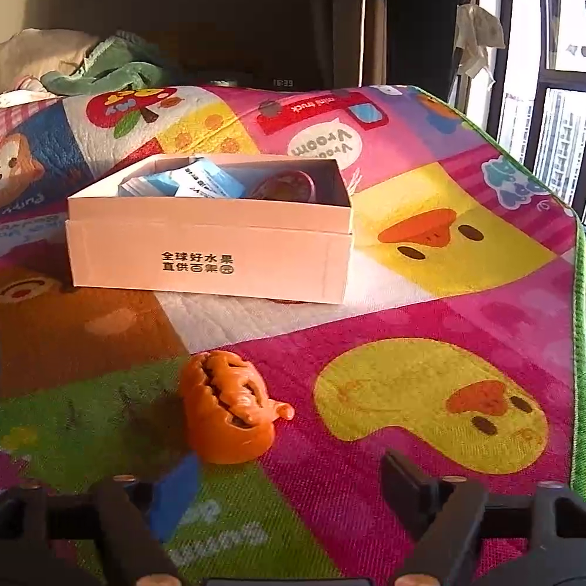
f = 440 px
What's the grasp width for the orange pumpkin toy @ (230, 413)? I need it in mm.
About 52 millimeters
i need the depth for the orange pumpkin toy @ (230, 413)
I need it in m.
About 0.171 meters
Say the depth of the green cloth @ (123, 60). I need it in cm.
About 86.6 centimeters
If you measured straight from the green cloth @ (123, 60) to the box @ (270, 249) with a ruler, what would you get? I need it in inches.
About 38.4 inches
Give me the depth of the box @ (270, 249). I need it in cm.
About 28.0 centimeters
